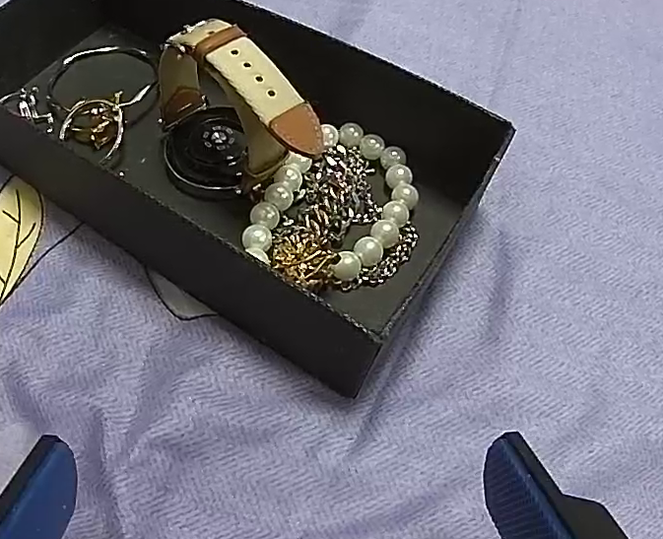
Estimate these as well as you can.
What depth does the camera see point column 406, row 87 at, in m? 0.202 meters, roughly.
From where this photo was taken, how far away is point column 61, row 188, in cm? Roughly 19.2 centimeters.
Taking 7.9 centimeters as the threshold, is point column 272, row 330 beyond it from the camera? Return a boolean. true
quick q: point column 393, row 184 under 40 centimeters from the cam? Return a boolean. true
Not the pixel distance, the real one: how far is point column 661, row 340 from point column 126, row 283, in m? That's roughly 0.190 meters.
